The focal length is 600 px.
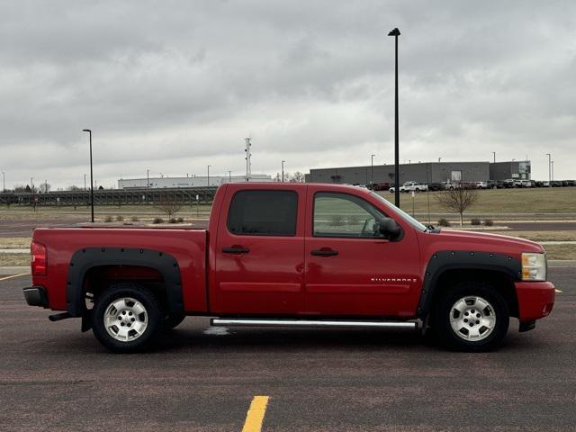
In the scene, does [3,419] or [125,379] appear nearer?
[3,419]

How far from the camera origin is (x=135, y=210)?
7356cm

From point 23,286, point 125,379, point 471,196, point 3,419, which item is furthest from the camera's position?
point 471,196

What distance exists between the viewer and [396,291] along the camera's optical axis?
6730 millimetres

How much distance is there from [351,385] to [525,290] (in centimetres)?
249

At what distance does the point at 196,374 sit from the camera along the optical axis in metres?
6.11

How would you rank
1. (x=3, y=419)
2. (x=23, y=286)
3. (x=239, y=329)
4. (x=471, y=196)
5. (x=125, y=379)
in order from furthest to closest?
1. (x=471, y=196)
2. (x=23, y=286)
3. (x=239, y=329)
4. (x=125, y=379)
5. (x=3, y=419)

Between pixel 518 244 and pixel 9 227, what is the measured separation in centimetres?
3902

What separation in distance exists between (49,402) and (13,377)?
108 cm

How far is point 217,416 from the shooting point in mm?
4848

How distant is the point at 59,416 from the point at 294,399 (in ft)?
6.38

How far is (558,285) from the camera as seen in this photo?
1227cm

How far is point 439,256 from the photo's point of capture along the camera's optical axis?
22.2 feet

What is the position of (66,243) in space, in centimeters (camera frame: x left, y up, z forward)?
(255, -32, 692)

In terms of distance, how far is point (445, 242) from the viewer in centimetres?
682

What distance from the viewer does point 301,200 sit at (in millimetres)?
6996

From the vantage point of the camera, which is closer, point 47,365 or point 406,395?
point 406,395

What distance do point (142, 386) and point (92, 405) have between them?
2.06 feet

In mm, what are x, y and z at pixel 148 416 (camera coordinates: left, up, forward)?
(1124, -1619, 4875)

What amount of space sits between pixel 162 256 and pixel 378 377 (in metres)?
2.73

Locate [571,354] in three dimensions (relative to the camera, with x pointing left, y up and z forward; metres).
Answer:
(-3.20, -1.56, 6.82)

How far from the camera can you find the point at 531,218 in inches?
1636
